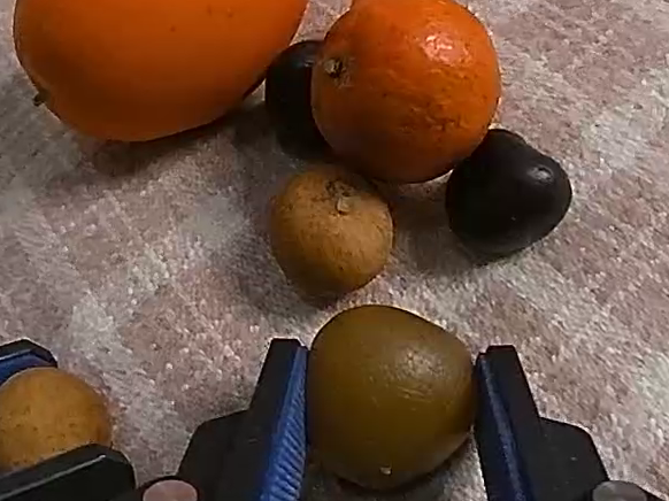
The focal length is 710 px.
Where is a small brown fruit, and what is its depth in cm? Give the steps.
Location: (331, 224)
Endpoints: (284, 187), (374, 277)
Apparent size = sqrt((374 - 284)^2 + (277 - 187)^2) = 127 px
Actual size ≈ 2.7 cm
Distance from the camera = focal length * actual size / apparent size = 710 * 2.7 / 127 = 15.1 cm
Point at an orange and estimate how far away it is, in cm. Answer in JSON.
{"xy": [159, 1], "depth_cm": 14.9}
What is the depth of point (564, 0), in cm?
19.5
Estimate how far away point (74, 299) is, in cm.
17.5
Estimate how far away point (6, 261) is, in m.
0.187
